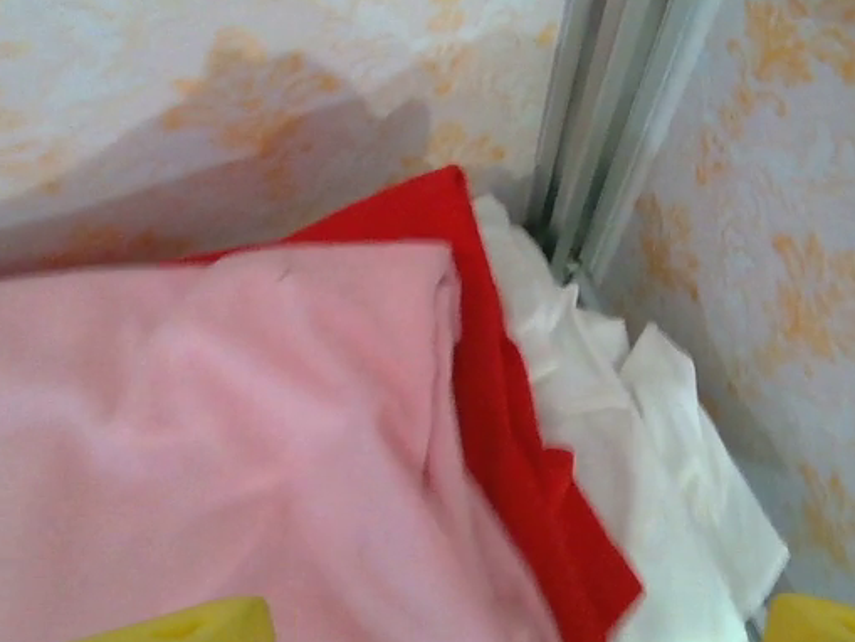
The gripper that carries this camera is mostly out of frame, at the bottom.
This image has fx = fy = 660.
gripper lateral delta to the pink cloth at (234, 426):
7.9cm to the left
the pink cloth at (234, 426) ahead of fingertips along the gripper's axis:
9.0cm
